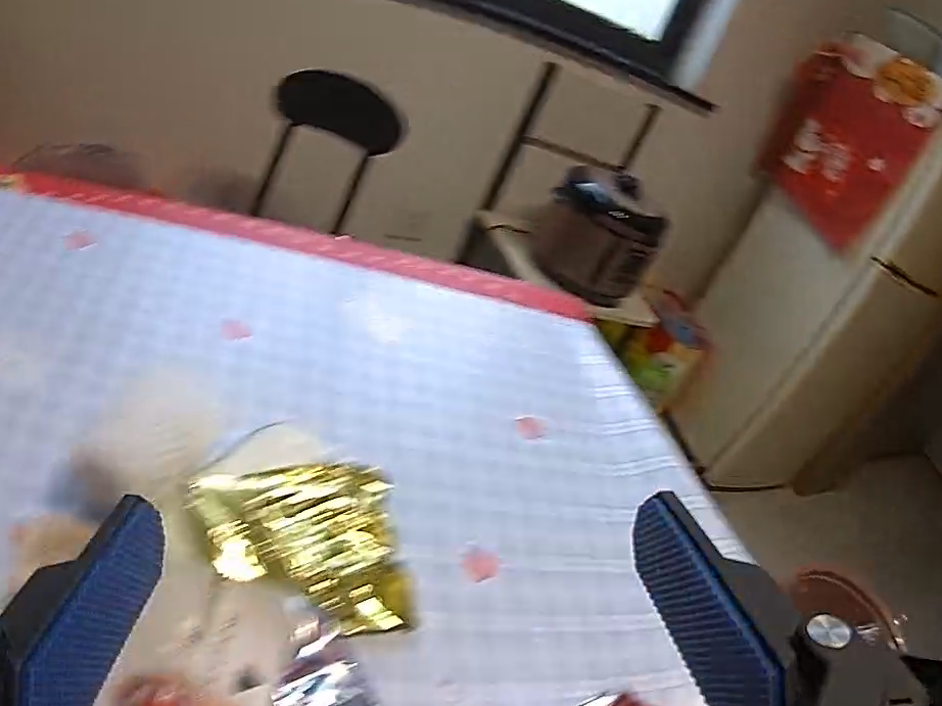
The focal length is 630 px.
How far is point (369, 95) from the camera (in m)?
1.030
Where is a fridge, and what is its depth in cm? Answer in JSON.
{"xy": [806, 325], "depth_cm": 143.8}
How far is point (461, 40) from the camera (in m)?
1.317
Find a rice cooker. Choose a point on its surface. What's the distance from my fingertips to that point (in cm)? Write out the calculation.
Where the fingertips would meet: pixel (399, 496), depth ≈ 13.1 cm
Rice cooker: pixel (596, 237), depth ≈ 130.9 cm
Forward = object depth - fingertip depth = 130.9 - 13.1 = 117.8 cm
Right of the fingertips ≈ 42.2 cm
Down from the fingertips ≈ -24.0 cm
Distance = √(forward² + right² + down²) = √(117.8² + 42.2² + (-24.0)²) = 127.4 cm
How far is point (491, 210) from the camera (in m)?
1.647
